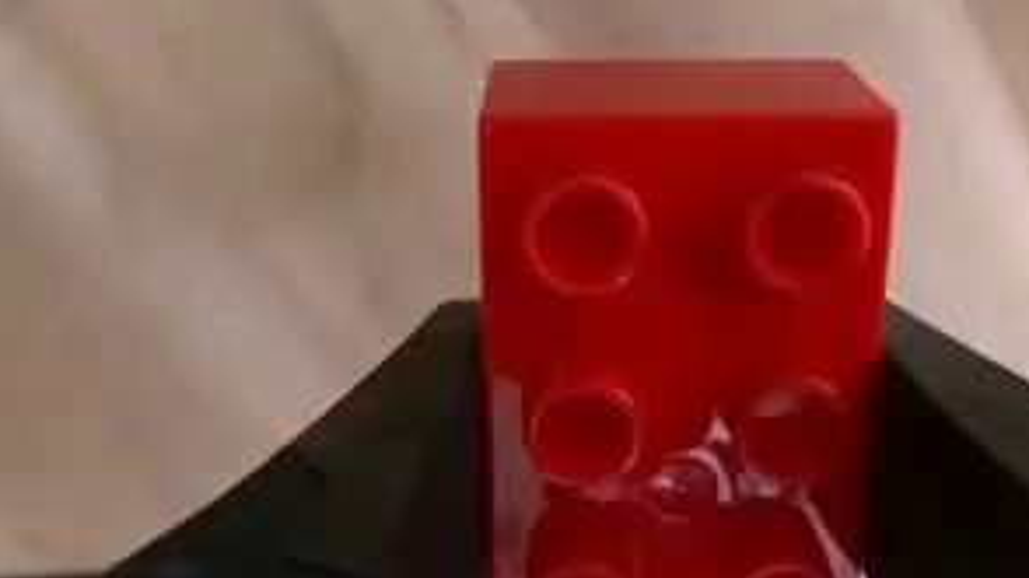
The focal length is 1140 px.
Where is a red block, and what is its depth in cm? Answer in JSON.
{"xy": [684, 180], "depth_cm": 8.1}
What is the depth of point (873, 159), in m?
0.081
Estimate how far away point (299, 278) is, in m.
0.136
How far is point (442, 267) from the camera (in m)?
0.139
